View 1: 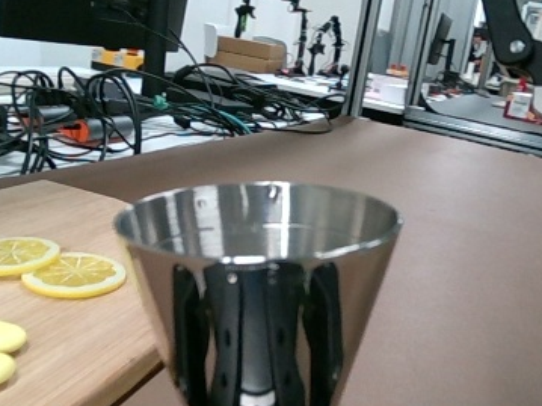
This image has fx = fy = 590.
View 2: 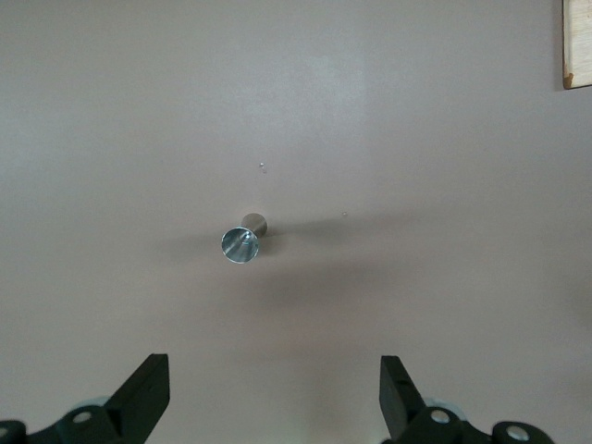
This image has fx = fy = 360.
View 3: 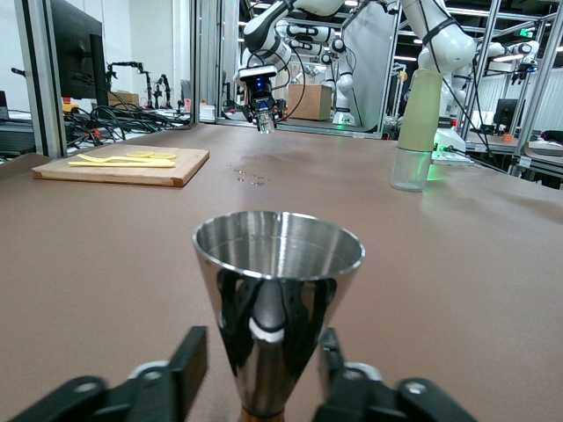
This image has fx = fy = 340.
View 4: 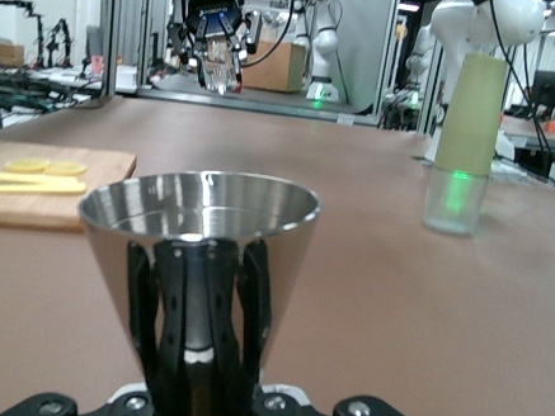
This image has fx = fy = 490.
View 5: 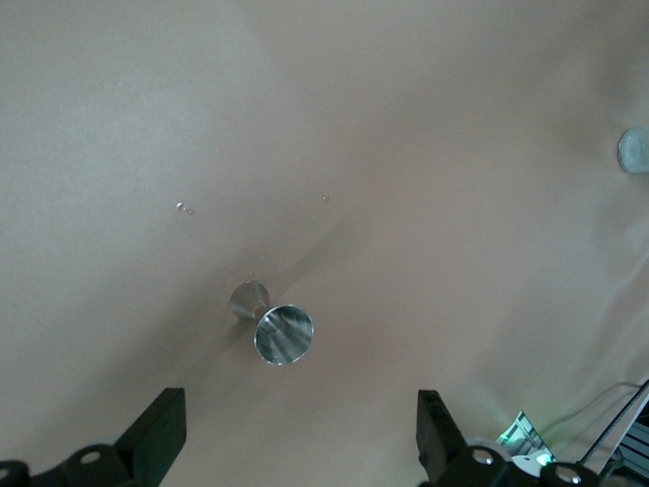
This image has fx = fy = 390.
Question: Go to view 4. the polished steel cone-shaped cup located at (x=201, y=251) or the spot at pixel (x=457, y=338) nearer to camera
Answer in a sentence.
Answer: Between the polished steel cone-shaped cup located at (x=201, y=251) and the spot at pixel (x=457, y=338), the lens is nearest to the polished steel cone-shaped cup located at (x=201, y=251).

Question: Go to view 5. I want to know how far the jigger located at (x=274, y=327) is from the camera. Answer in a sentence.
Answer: The jigger located at (x=274, y=327) lies at roughly 0.307 metres from the camera.

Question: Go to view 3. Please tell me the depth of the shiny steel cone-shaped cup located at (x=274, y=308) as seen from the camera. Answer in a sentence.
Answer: Along the camera's viewing axis, the shiny steel cone-shaped cup located at (x=274, y=308) is 0.079 metres out.

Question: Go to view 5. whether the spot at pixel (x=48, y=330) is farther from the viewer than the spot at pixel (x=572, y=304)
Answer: No.

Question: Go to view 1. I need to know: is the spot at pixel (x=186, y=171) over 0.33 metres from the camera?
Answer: Yes.

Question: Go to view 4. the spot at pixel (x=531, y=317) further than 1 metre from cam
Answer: No.

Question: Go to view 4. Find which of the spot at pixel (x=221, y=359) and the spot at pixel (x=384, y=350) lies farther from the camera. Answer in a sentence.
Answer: Between the spot at pixel (x=221, y=359) and the spot at pixel (x=384, y=350), the more distant from the lens is the spot at pixel (x=384, y=350).

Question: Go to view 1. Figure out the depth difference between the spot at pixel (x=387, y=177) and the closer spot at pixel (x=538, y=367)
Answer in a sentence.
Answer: The spot at pixel (x=387, y=177) is farther from the camera than the spot at pixel (x=538, y=367) by 0.493 metres.

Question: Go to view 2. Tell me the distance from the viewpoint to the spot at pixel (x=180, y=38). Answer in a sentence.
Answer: As far as I can tell, the spot at pixel (x=180, y=38) is 0.516 metres from the camera.

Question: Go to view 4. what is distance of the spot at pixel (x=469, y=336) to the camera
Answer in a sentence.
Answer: The spot at pixel (x=469, y=336) has a depth from the camera of 0.406 metres.

